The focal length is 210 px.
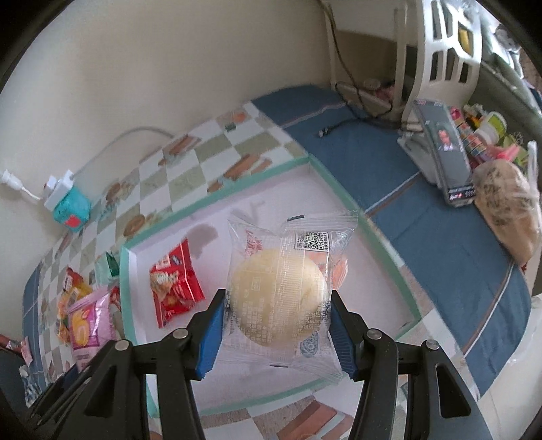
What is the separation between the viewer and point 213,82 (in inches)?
13.73

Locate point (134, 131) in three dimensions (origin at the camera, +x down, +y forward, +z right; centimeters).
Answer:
(-23.6, 33.8, -30.9)

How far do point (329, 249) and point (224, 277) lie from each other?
146 millimetres

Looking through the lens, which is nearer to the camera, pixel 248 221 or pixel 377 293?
pixel 377 293

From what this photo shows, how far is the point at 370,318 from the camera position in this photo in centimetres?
17.5

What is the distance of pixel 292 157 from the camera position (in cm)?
29.2

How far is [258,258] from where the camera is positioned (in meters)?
0.110

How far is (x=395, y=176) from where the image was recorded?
249mm

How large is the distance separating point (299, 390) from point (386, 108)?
496 mm

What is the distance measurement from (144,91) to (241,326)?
1.533 feet

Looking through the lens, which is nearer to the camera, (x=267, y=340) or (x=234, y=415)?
(x=267, y=340)

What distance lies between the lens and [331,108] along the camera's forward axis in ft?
1.150

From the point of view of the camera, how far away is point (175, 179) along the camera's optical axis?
325mm

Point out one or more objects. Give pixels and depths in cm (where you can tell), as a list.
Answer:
- bagged loaf (508,203)
- clear-wrapped round bun (278,298)
- red snack pack (174,281): 18.4 cm
- stand (443,162): 19.9 cm
- tray (383,244): 17.9 cm

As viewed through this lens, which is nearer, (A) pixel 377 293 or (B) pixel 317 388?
(B) pixel 317 388

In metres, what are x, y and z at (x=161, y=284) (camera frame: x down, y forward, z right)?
(0.046, 0.184, -0.114)

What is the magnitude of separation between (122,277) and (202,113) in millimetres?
385

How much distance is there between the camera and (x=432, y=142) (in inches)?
7.84
